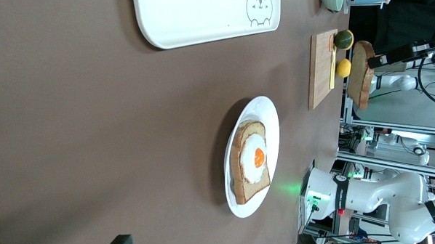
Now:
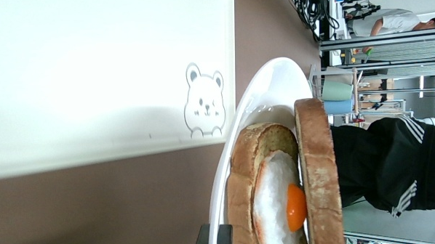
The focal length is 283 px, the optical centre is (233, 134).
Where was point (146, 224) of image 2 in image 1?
[228, 88]
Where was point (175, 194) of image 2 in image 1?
[242, 70]
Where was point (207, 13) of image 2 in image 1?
out of view
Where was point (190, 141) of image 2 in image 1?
[250, 29]
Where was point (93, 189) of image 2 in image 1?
[203, 60]
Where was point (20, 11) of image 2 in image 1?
out of view
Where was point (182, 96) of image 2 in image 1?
out of view
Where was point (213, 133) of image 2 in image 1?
[264, 23]
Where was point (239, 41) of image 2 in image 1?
out of view
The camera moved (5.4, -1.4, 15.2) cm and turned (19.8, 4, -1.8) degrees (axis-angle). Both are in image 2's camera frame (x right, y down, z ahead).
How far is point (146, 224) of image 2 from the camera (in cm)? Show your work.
Same point in image 1: (228, 88)
Lens distortion: small
Corrected for the turn = (228, 88) rotated by (-19.8, -4, 1.8) degrees = (208, 186)
Parallax in x = 208 - 146 = 62 px
Pixels from centre = 208 - 233 = -25 px
Depth = (focal length * move right - pixels from centre * move ahead) / parallax = (283 * 5.4 - (-25) * 15.2) / 62 = (1528.2 - (-380)) / 62 = 1908.2 / 62 = 30.8 cm
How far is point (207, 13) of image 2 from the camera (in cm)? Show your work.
Same point in image 1: out of view, so can't triangulate
Estimated depth ≈ 40.8 cm
